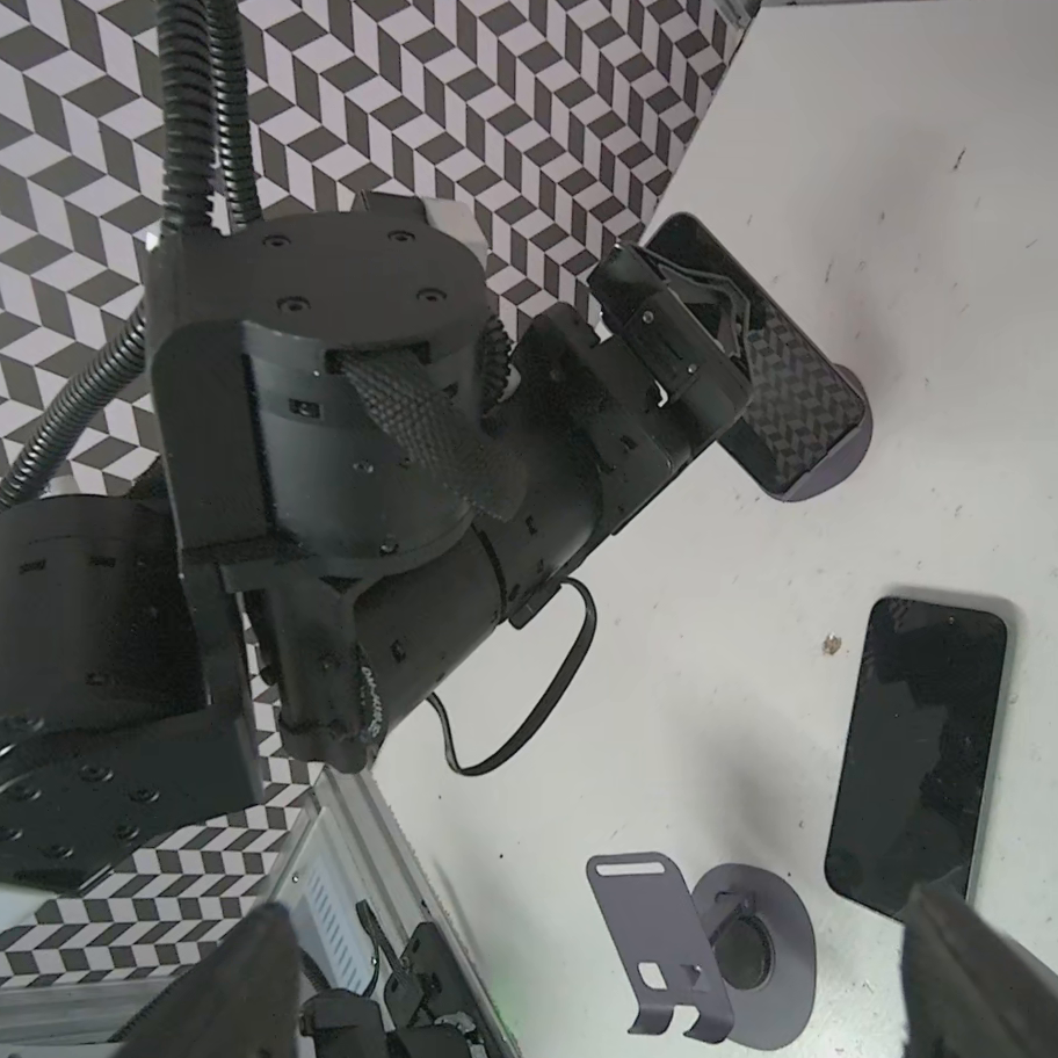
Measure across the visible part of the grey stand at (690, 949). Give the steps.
Actual size: about 10.9 cm
Edges: (612, 939), (815, 965)
Apparent size = sqrt((815 - 612)^2 + (965 - 939)^2) = 205 px
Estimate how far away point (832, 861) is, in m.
0.403
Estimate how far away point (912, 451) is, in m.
0.440
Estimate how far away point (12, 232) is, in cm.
47.3
